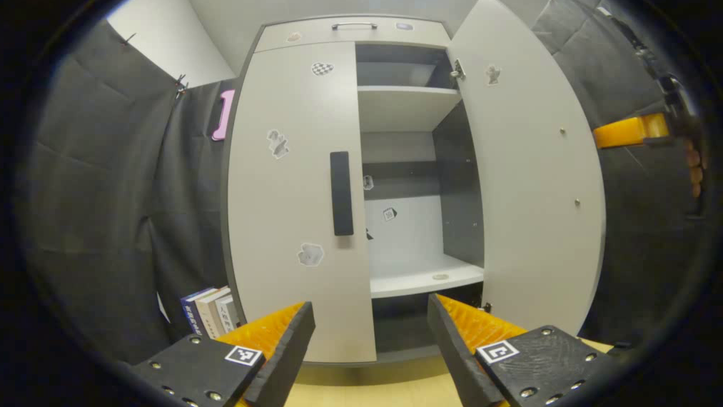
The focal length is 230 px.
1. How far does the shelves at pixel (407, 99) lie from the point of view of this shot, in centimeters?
48.4 centimeters.
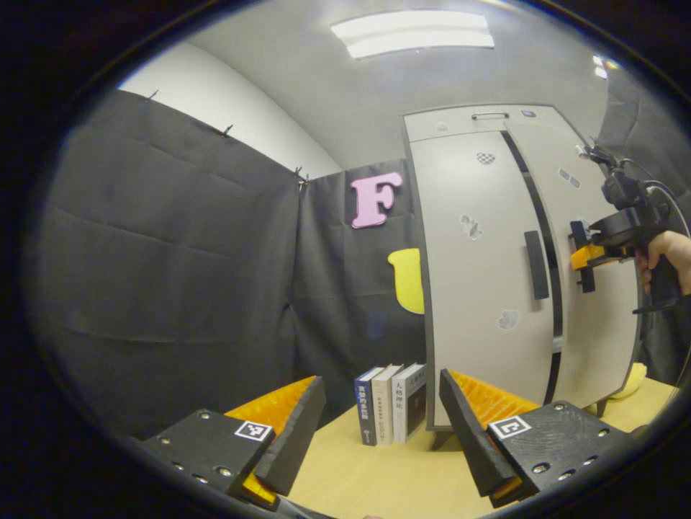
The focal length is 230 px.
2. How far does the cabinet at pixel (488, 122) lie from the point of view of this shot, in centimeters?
45.9 centimeters.
